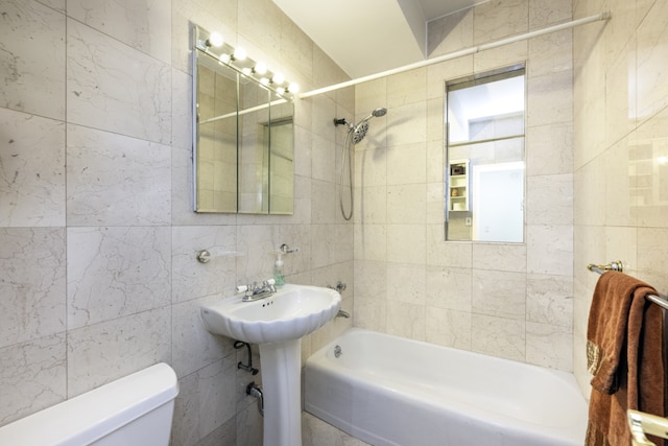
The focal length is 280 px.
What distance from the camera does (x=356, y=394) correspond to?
165 centimetres

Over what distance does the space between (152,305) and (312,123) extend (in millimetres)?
1388

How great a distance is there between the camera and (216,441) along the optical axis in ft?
4.17

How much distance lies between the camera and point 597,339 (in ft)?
2.75

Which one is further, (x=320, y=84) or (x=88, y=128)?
(x=320, y=84)

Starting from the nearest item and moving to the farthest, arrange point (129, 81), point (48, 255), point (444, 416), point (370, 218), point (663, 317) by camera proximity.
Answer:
point (663, 317) → point (48, 255) → point (129, 81) → point (444, 416) → point (370, 218)

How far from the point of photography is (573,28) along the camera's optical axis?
5.36ft

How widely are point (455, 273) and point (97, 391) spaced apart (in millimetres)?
1974

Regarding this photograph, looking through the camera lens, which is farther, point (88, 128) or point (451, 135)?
point (451, 135)

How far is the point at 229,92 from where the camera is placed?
4.34ft

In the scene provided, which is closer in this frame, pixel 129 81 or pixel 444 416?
pixel 129 81

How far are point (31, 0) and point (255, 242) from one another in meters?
1.08

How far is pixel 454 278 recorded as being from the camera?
2.01 metres

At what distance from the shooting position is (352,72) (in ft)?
7.45

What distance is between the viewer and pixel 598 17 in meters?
1.10

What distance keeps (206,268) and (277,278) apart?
1.38 ft

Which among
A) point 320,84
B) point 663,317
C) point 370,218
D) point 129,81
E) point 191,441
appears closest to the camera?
point 663,317

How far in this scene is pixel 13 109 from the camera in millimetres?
735

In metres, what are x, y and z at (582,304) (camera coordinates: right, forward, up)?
(1.33, 1.50, -0.43)

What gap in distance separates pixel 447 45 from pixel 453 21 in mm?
160

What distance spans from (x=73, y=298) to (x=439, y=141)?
213 cm

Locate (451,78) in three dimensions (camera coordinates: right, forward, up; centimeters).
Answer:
(84, 202, 103)

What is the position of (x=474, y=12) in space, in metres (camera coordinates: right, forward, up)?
(0.97, 1.94, 1.46)
